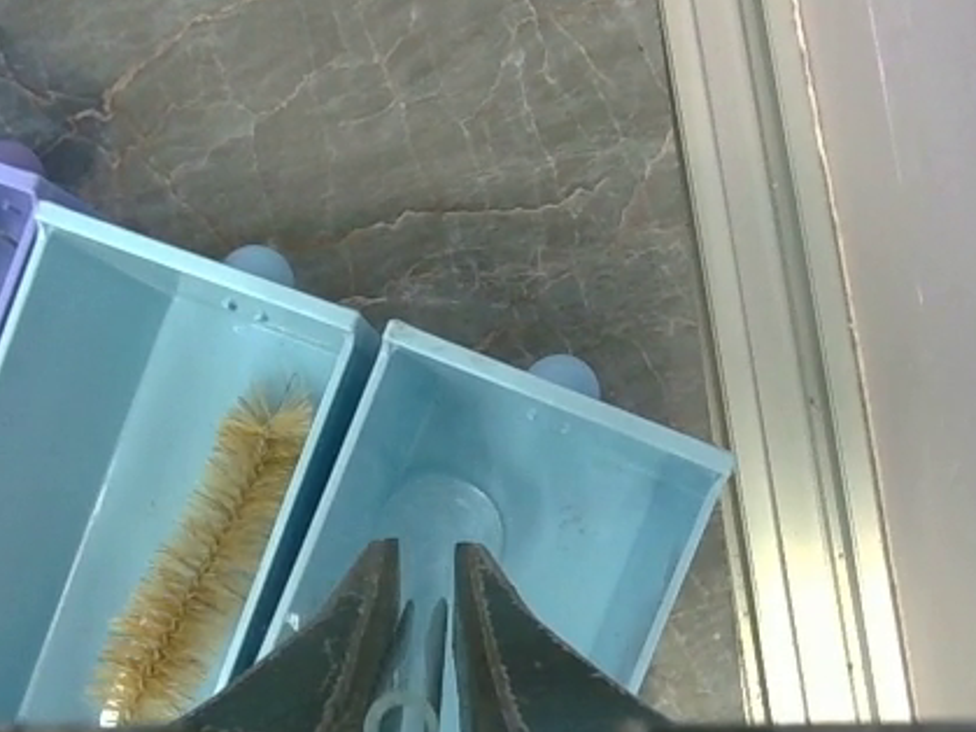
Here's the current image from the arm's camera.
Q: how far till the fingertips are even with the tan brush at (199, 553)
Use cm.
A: 4.7 centimetres
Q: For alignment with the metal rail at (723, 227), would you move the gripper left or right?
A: Right
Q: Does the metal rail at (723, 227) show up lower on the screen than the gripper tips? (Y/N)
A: N
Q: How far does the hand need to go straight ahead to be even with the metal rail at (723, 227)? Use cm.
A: 13.7 centimetres
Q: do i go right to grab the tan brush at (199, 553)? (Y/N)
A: N
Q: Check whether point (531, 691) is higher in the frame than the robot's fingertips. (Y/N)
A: N
